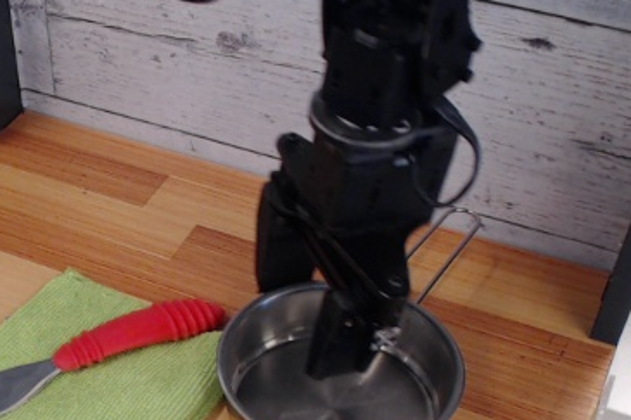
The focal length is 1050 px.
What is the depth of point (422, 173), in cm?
39.4
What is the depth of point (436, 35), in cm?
34.1
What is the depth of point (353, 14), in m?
0.359
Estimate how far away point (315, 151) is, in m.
0.398
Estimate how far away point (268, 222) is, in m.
0.445
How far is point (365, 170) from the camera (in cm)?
38.3
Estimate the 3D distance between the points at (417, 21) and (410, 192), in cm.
6.7
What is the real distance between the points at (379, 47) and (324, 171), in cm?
5.8
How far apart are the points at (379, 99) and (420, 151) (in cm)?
3.5
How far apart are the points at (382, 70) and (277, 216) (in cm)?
10.1
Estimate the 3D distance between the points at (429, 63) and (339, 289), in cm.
9.2
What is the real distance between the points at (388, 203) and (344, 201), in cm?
2.0
